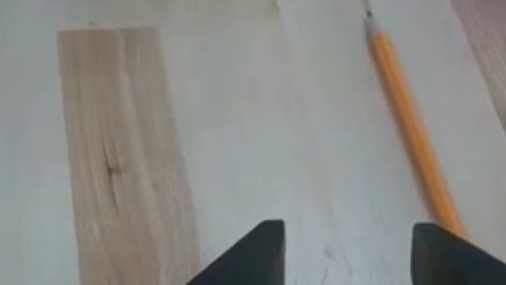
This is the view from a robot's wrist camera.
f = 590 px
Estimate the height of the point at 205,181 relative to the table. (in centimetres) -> 0.0
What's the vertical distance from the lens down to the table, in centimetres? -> 19.9
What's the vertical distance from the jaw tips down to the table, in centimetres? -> 9.8
